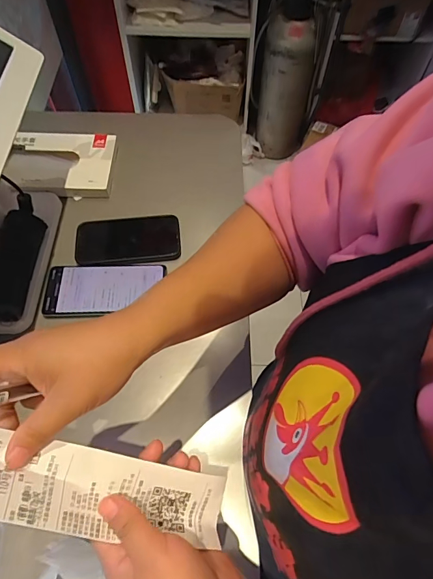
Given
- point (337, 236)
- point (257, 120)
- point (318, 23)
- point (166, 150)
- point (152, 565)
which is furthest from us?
point (257, 120)

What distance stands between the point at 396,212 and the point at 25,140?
64.1 cm

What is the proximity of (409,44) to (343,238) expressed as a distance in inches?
59.69

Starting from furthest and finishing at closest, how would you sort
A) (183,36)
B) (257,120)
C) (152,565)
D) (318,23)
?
(257,120)
(183,36)
(318,23)
(152,565)

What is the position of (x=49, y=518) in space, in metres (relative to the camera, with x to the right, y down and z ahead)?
(-0.102, 0.139, 0.244)

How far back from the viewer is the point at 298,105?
1576 mm

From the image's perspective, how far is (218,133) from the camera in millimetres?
679

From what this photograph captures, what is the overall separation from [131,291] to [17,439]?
300mm

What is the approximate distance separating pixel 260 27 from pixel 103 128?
1087mm

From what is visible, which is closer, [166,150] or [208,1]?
[166,150]

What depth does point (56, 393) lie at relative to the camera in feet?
0.820

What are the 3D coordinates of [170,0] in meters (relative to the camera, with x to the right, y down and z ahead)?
(-0.161, -1.020, 1.362)

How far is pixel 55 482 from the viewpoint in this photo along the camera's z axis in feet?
0.862

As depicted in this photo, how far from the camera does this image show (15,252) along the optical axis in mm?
512

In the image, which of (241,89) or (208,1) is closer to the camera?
(208,1)

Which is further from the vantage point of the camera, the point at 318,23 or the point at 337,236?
the point at 318,23

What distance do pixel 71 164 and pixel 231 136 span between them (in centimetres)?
27.4

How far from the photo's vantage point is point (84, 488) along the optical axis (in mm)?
271

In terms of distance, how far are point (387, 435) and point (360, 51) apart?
163.5cm

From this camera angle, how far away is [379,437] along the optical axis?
0.589 feet

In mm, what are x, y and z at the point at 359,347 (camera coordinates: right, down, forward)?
(89, 36, 243)

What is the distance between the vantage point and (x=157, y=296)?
0.961 ft

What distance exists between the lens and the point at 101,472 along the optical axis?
0.276 metres
